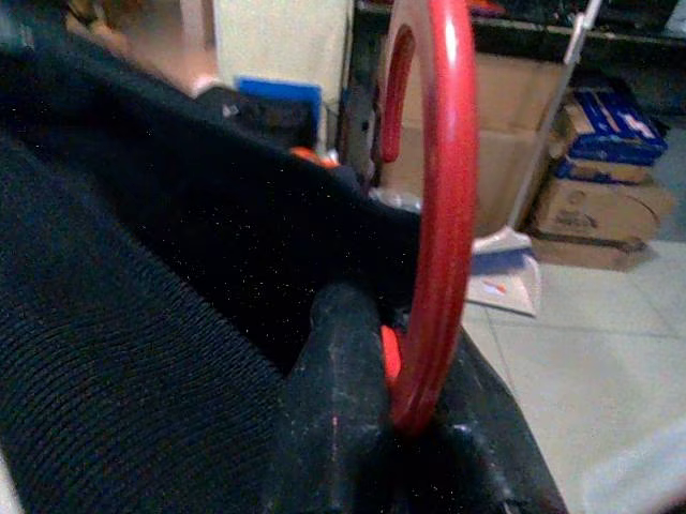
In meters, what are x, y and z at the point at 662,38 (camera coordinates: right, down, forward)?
(0.722, -0.485, 0.988)

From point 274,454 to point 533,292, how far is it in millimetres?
1093

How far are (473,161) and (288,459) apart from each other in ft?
0.141

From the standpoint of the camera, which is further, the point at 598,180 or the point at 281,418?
the point at 598,180

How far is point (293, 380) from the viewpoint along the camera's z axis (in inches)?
2.49

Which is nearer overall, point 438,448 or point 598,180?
point 438,448

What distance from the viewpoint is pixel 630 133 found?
3.346 ft

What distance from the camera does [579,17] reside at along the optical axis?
928mm

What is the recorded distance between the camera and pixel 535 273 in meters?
1.053

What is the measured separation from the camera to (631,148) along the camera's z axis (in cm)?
102.3

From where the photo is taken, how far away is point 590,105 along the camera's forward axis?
3.442 feet

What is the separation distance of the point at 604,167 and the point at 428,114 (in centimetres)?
117.5

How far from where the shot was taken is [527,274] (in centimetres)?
106.2

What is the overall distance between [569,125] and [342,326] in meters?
1.153

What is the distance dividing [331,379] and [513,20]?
1.139 metres

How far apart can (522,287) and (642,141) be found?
0.437 meters

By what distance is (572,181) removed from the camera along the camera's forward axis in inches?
41.23

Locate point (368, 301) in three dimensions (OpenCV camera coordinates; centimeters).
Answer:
(0.4, 0.9, 7.8)

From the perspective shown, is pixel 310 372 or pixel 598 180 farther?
pixel 598 180

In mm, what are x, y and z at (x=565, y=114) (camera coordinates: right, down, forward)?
(534, -333, 1046)

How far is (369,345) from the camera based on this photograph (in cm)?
6.5
